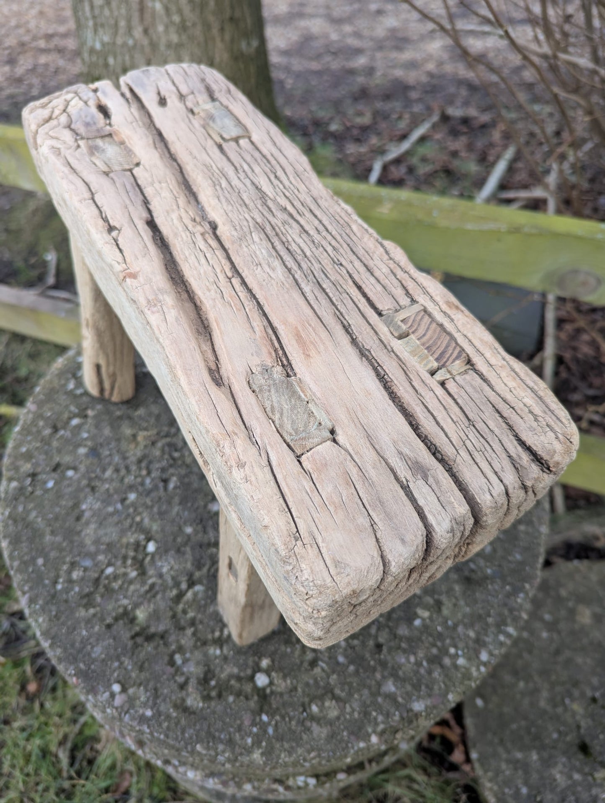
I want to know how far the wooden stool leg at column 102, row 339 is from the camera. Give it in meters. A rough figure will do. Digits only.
0.57

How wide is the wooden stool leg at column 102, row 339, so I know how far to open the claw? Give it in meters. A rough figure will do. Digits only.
0.04

